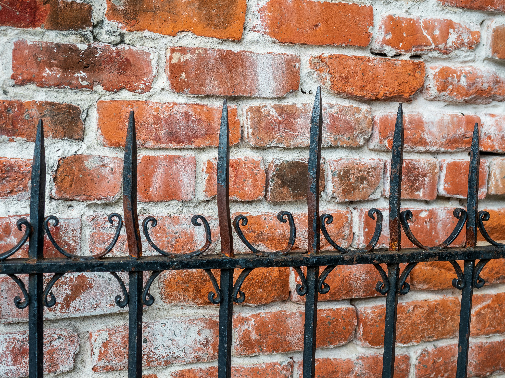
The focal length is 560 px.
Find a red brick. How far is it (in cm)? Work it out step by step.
Location: (164, 124)
Edges: (98, 121), (239, 127)
Size in pixels = √((239 − 98)² + (127 − 121)²) = 141 px
Physical size ≈ 21.5 cm
Distance = focal length × physical size ÷ size in pixels = 560 × 21.5 ÷ 141 = 85.4 cm
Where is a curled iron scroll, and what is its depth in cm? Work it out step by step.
Location: (84, 257)
Edges: (49, 238), (118, 237)
Size in pixels = √((118 − 49)² + (238 − 237)²) = 69 px
Physical size ≈ 8.7 cm
Distance = focal length × physical size ÷ size in pixels = 560 × 8.7 ÷ 69 = 70.6 cm
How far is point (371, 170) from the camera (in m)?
0.945
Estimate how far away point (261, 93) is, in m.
0.891
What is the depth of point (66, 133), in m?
0.827
